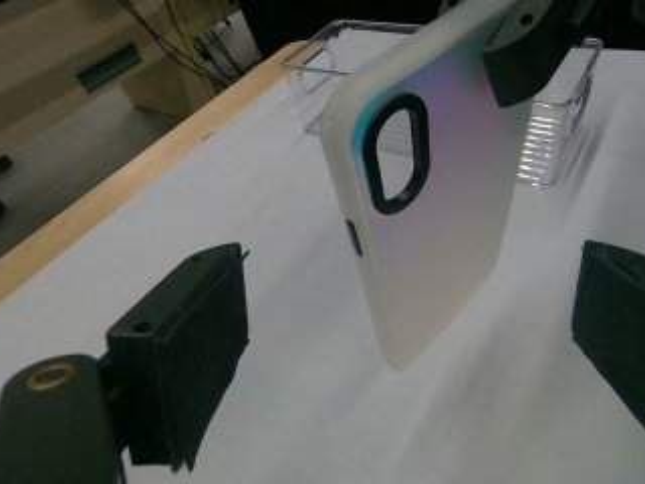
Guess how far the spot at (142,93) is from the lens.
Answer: ~196.1 cm.
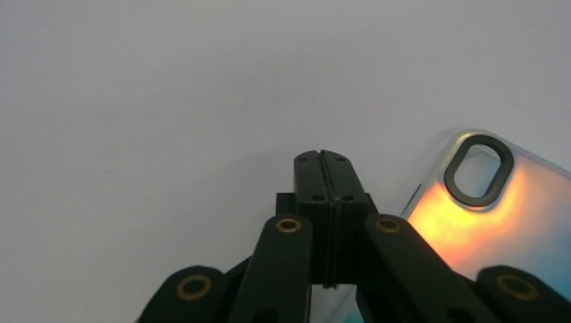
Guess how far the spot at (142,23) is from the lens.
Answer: ~17.7 cm.
